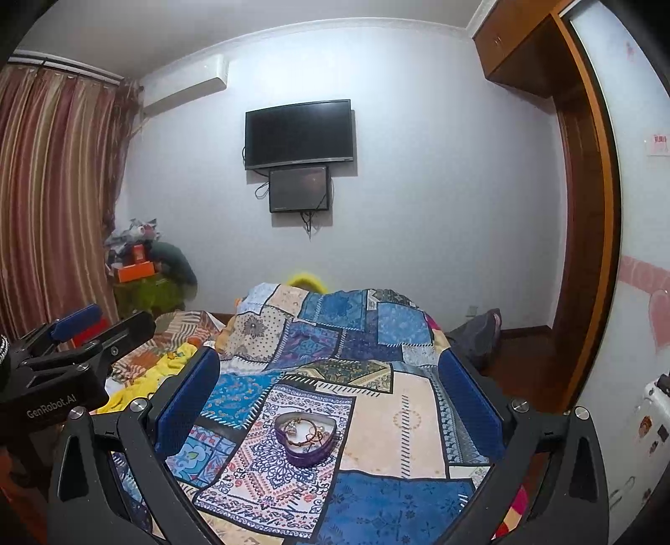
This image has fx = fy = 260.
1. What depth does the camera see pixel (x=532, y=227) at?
Depth: 57.8 inches.
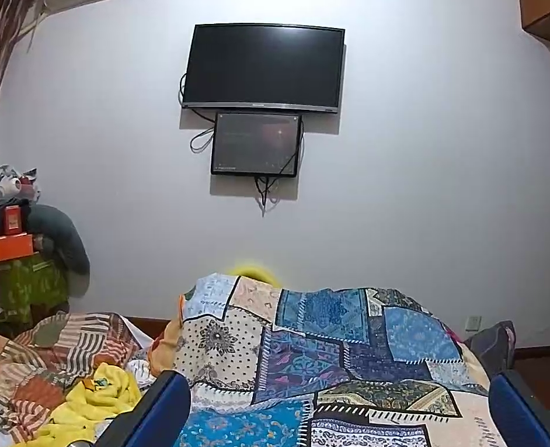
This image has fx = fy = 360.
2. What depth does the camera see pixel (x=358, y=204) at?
Depth: 66.5 inches.
